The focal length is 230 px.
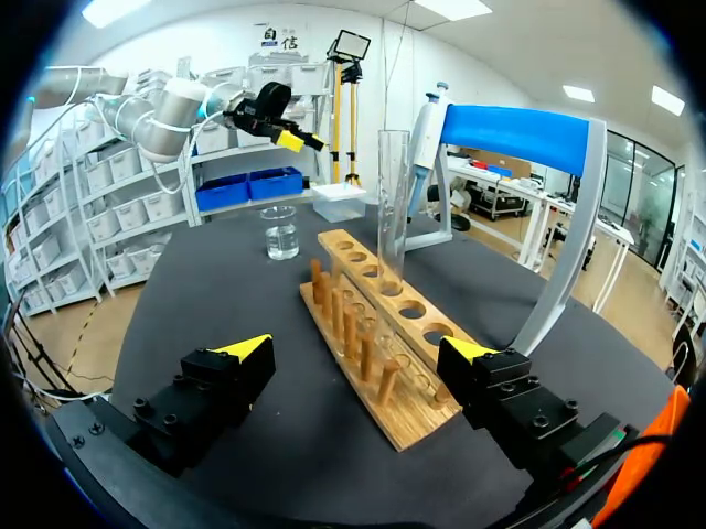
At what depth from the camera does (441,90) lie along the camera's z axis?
26.5 cm

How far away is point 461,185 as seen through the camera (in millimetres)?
3049

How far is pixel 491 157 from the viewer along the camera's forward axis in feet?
8.364

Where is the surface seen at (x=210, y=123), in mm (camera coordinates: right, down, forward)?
(-1016, -919, 1167)

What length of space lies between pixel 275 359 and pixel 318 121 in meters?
2.094

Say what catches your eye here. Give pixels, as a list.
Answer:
- wooden rack (368, 332)
- clear test tube (392, 204)

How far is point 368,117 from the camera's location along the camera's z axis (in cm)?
220.4

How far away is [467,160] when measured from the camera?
77.03 inches

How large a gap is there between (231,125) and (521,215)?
13.371 ft

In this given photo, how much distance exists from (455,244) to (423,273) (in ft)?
0.490

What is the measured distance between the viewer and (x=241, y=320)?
0.267 meters

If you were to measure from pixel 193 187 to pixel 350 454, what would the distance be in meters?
1.864

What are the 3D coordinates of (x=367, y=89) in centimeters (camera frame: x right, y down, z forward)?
(10.9, -181.2, 204.3)

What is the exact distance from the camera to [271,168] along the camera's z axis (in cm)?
206.9

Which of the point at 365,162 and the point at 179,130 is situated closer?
the point at 179,130

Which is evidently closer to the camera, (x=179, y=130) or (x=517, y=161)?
(x=179, y=130)

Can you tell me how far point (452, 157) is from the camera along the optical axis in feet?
6.484
